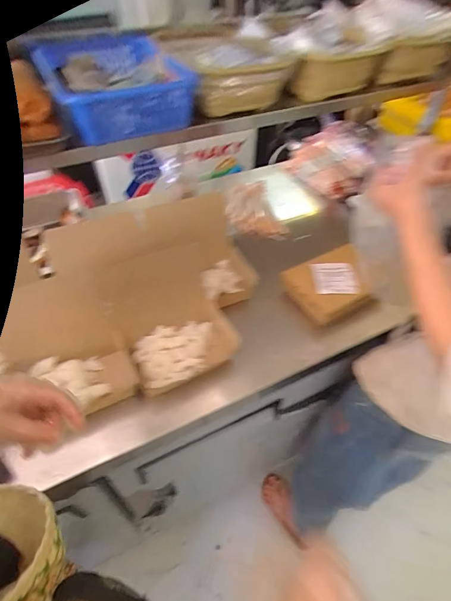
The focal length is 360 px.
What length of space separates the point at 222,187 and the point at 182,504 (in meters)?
0.945

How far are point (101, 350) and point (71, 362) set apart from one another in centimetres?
5.3

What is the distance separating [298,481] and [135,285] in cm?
65.0

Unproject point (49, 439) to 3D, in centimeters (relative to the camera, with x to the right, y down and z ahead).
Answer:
(-18.2, 14.3, 36.9)

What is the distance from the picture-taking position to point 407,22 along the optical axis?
2.654 ft

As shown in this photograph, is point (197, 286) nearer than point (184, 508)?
Yes

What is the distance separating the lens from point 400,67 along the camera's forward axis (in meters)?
0.767

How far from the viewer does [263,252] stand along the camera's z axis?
3.002 feet

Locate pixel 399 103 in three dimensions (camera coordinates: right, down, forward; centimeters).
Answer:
(49.0, -55.3, 100.4)

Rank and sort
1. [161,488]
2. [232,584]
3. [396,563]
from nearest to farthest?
[161,488] < [232,584] < [396,563]

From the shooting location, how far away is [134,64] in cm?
65.8

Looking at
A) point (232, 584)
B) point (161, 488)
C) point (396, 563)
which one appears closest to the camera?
point (161, 488)

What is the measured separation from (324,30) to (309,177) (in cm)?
34.4

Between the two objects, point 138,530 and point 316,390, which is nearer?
point 316,390

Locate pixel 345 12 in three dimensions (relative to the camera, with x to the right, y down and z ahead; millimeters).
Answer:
(269, -647, 801)

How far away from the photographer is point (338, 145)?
3.480 feet

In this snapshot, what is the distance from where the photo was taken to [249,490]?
1.183 m

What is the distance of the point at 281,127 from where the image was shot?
5.197ft

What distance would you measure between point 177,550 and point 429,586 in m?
0.785

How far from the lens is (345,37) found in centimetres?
78.7

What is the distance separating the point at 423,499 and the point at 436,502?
0.120ft

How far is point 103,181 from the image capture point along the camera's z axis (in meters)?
1.848

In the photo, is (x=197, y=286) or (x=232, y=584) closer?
(x=197, y=286)
